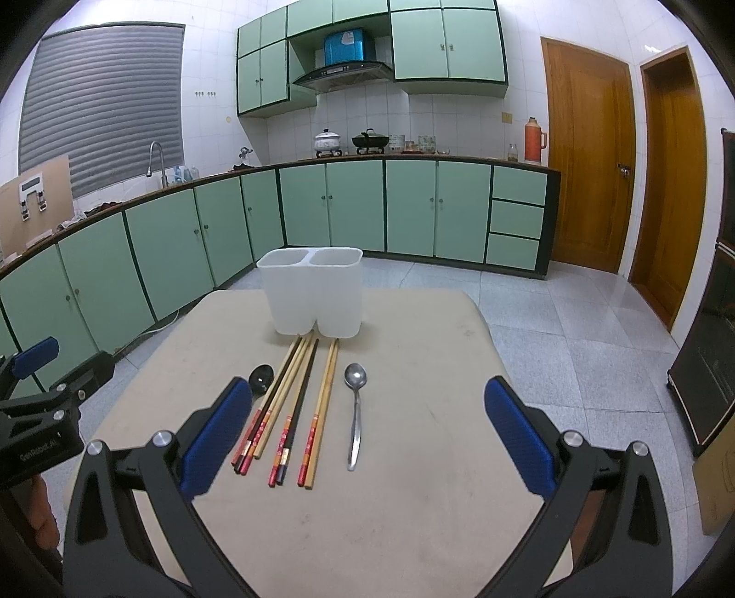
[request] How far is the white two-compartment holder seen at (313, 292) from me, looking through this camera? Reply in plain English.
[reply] I'd say 400 mm.
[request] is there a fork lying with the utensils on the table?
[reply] No, I don't see a fork there.
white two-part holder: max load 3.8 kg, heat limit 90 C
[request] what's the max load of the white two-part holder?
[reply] The max load is 3.8 kg.
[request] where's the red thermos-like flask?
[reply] It's on the right end of the counter, near the wooden door.
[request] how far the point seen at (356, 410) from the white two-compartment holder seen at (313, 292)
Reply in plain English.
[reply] Looks like 178 mm.
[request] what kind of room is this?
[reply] It's a kitchen with green cabinets.
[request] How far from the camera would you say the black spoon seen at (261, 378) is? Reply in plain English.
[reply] Somewhere near 334 mm.
